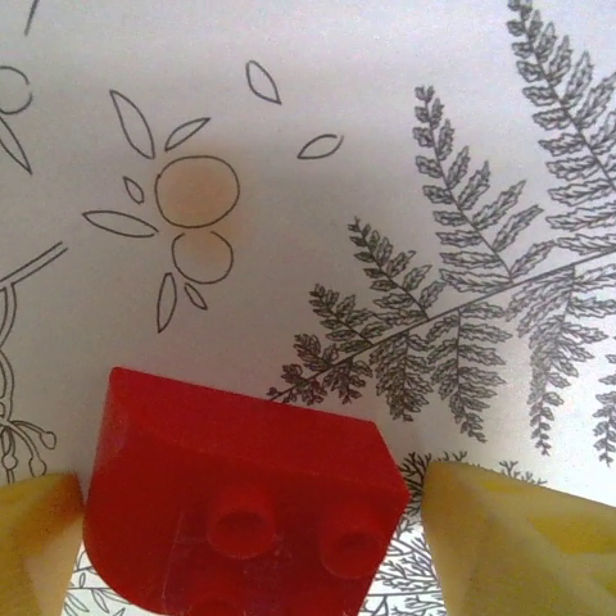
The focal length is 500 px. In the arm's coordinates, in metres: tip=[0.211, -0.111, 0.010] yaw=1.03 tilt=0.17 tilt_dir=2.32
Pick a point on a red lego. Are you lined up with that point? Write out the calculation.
Red lego: pixel (240, 506)
Spot straight below the gripper: (250, 491)
Gap right in the image ≈ -0.003 m
Gap up in the image ≈ 0.015 m, ignoring height (the point only appears below the landing spot because of the viewpoint)
Image right, in the arm's axes = (cos(yaw), sin(yaw)) = (cos(1.03), sin(1.03)) = (0.515, 0.857)
Image up, in the arm's axes = (-sin(yaw), cos(yaw)) = (-0.857, 0.515)
Move = gap right × image right + gap up × image up = -0.003 × (0.515, 0.857) + 0.015 × (-0.857, 0.515) = (-0.014, 0.005) m
Target = tip + move = (0.211, -0.111) + (-0.014, 0.005) = (0.197, -0.106) m
Length of the move = √((-0.014)² + 0.005²) = 0.015 m
Lined up (within 0.02 m)? 0.015 < 0.02, so yes
